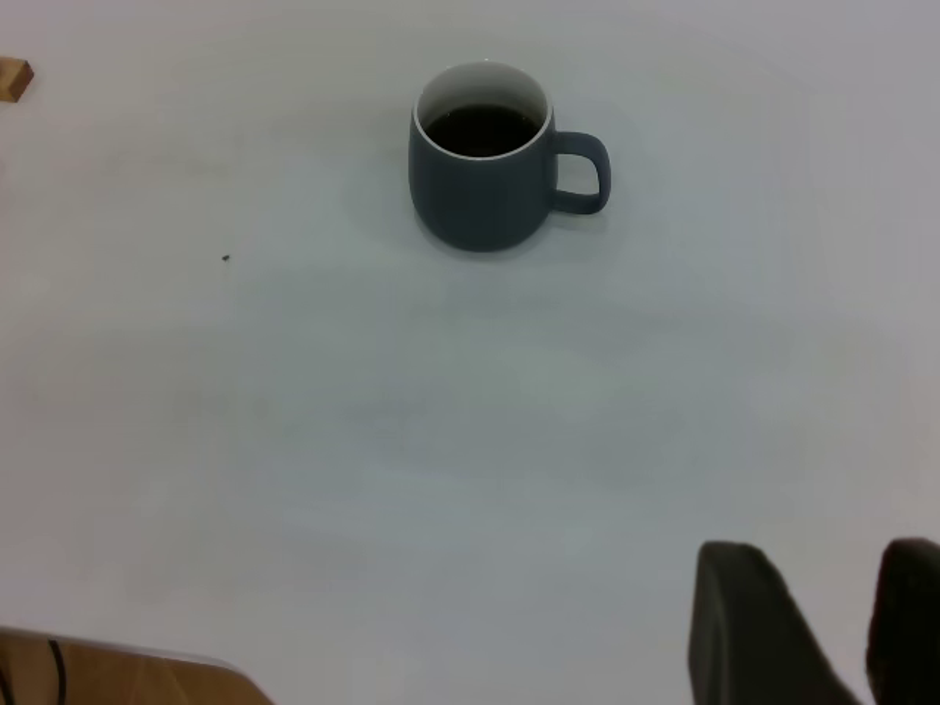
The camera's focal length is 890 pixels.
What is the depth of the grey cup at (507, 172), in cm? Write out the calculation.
True size ≈ 10.8 cm
Edges: (464, 65), (532, 232)
Size in the image = √((532 − 464)² + (232 − 65)²) = 180 px
Depth = focal length × true size ÷ size in the image = 890 × 10.8 ÷ 180 = 53.4 cm
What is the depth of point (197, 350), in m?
0.529
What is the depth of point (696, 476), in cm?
49.4
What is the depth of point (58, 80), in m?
0.633
